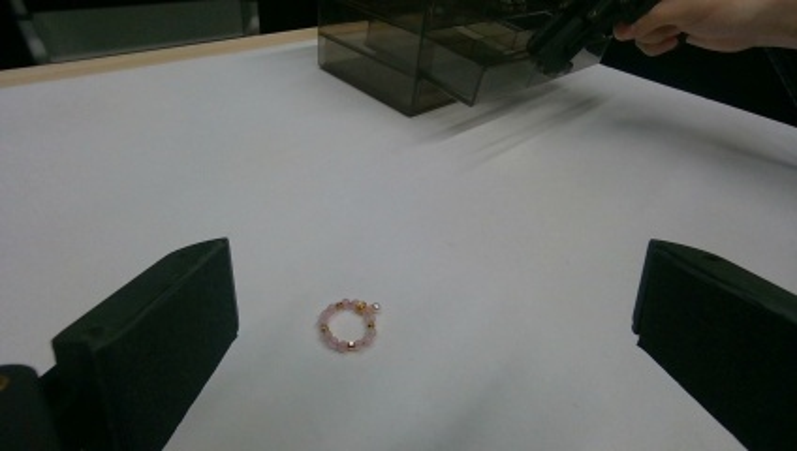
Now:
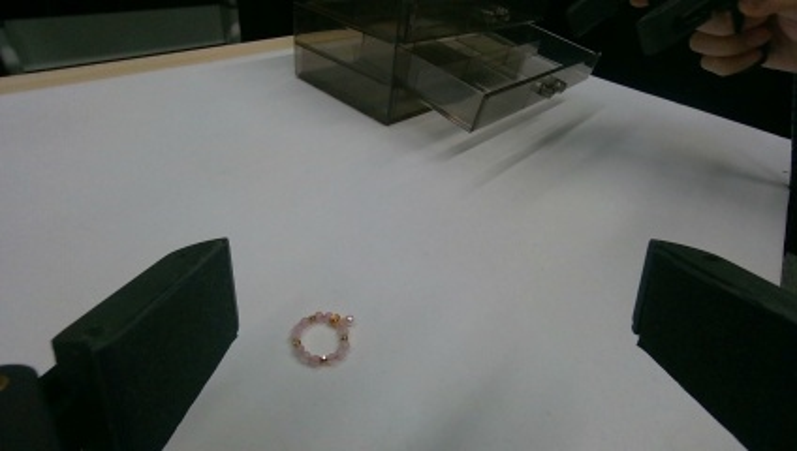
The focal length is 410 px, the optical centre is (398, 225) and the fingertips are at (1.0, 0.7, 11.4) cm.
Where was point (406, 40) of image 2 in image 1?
[426, 28]
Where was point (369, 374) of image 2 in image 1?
[395, 361]
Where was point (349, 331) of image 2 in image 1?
[375, 318]
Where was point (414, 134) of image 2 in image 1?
[437, 126]
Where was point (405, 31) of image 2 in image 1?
[428, 21]
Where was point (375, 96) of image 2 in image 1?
[398, 88]
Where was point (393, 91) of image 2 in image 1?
[418, 82]
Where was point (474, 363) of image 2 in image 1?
[494, 354]
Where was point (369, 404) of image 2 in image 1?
[395, 391]
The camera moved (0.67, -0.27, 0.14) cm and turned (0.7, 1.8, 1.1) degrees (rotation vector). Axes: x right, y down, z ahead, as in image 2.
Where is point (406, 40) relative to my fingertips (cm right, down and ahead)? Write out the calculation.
Match in image 1: (426, 28)
Lens distortion: small
Corrected for the turn = (426, 28) rotated by (-0.7, -1.8, -1.1) degrees = (409, 34)
Shift in y = 34 − 40 = -6 px, too small to triangulate
Estimated depth ≈ 31.9 cm
Right of the camera = (x − centre x) × depth / focal length = (406 − 398) × 31.9 / 410 = 0.6 cm
Down from the camera = (y − centre y) × depth / focal length = (40 − 225) × 31.9 / 410 = -14.4 cm
Offset = (right, down, depth) − fingertips = (0.6, -14.4, 31.9) − (1.0, 0.7, 11.4) = (-0.4, -15.1, 20.5) cm
Would closing now pinch that exact spot? no
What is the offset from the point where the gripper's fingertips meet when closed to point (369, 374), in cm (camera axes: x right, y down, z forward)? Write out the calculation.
Match in image 1: (395, 361)
Lens distortion: small
Corrected for the turn = (395, 361) rotated by (-0.7, -1.8, -1.1) degrees = (385, 367)
Shift in x = 385 − 369 = 16 px
Pixels from centre = 385 − 398 = -13 px
Depth = (focal length × move right − pixels from centre × move ahead) / shift = (410 × 0.67 − (-13) × 0.14) / 16 = (274.7 − (-1.82)) / 16 = 276.52 / 16 = 17.3 cm
Right of the camera = (x − centre x) × depth / focal length = (369 − 398) × 17.3 / 410 = -1.2 cm
Down from the camera = (y − centre y) × depth / focal length = (374 − 225) × 17.3 / 410 = 6.3 cm
Offset = (right, down, depth) − fingertips = (-1.2, 6.3, 17.3) − (1.0, 0.7, 11.4) = (-2.2, 5.6, 5.9) cm
Would closing now pinch that exact spot? no
